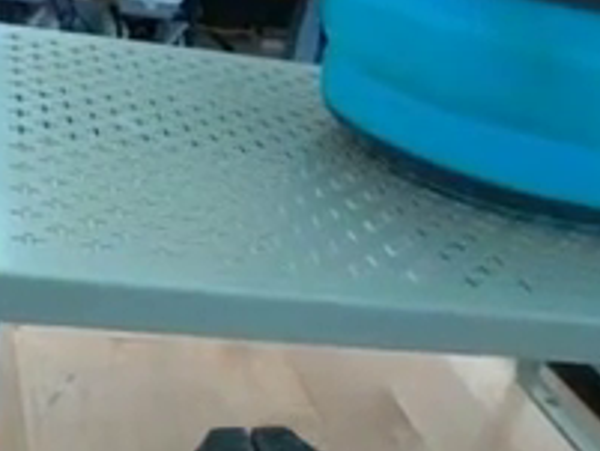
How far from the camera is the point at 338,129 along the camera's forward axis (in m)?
0.355

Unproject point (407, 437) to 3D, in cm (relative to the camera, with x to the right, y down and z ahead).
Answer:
(4.9, 10.1, 46.7)

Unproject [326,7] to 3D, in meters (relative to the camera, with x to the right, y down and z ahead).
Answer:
(0.007, -0.070, 0.326)

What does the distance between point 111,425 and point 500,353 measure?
0.222 m

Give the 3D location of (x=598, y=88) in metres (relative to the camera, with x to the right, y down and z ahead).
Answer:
(0.076, -0.035, 0.271)

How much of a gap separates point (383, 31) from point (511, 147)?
0.050 metres

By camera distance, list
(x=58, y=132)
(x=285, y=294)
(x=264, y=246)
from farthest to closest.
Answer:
(x=58, y=132) > (x=264, y=246) > (x=285, y=294)

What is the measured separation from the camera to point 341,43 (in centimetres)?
32.3

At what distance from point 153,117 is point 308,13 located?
95.07 inches

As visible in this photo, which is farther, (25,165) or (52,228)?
(25,165)

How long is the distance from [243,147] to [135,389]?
178mm

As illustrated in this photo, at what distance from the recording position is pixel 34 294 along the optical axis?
202mm

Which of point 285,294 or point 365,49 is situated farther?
point 365,49

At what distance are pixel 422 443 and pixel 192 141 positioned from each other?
22.4 centimetres

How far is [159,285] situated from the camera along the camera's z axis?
0.211 m

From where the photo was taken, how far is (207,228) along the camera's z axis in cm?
24.6

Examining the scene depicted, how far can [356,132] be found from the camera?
0.331 metres

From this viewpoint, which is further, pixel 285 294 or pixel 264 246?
pixel 264 246

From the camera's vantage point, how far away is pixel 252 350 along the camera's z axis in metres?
0.509

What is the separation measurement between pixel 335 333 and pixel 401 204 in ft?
0.252

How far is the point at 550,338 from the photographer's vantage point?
246mm

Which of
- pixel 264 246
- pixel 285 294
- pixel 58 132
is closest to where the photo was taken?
pixel 285 294

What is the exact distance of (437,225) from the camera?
0.286 meters
